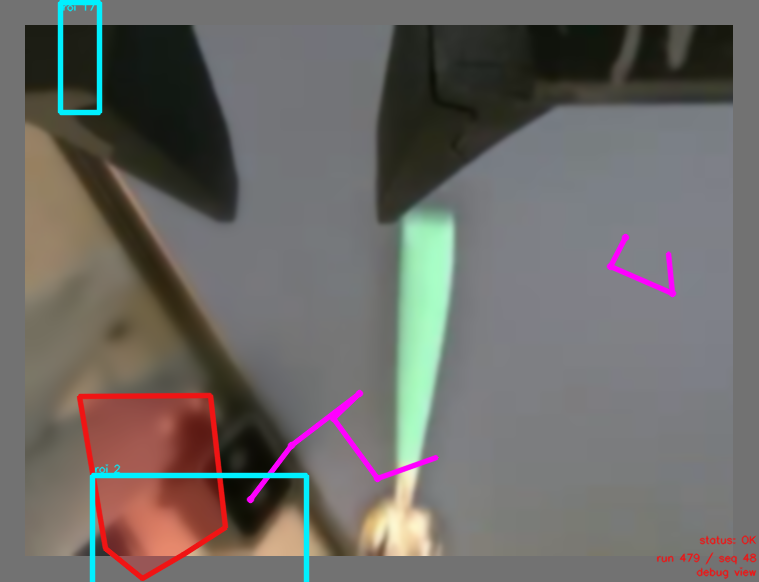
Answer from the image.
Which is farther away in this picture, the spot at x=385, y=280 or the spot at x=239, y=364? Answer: The spot at x=239, y=364
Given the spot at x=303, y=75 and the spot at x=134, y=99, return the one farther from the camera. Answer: The spot at x=303, y=75
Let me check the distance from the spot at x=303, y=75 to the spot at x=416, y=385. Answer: About 12.8 centimeters
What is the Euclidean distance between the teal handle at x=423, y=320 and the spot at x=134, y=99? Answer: About 13.8 centimeters
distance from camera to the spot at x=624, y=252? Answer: About 16.2 centimeters
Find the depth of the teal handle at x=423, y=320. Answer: About 18.5 centimeters
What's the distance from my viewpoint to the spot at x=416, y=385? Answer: About 19.6 centimeters
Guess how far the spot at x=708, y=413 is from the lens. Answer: About 17.1 centimeters
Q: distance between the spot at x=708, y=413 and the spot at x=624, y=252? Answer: About 6.4 centimeters
